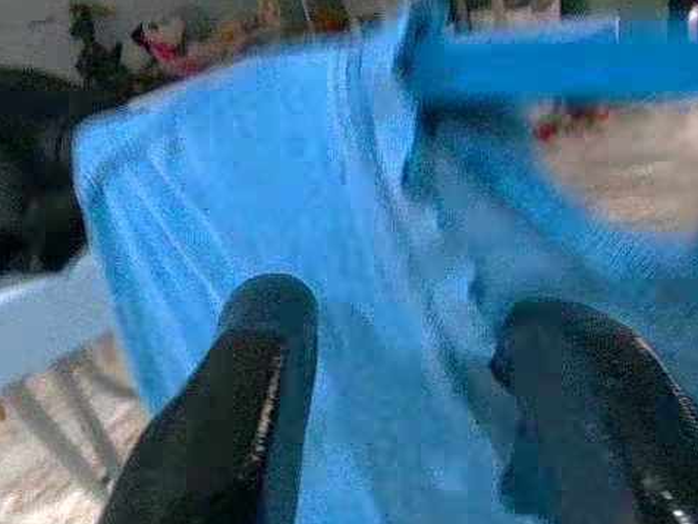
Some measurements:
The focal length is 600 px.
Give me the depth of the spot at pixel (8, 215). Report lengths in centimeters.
39.3 cm

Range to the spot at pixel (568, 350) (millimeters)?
78 mm

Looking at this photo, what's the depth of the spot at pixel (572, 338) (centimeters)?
8.4 cm

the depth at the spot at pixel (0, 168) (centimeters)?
41.2 cm

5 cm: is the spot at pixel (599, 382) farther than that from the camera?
Yes

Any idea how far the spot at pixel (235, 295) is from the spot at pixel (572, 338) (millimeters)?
52 mm

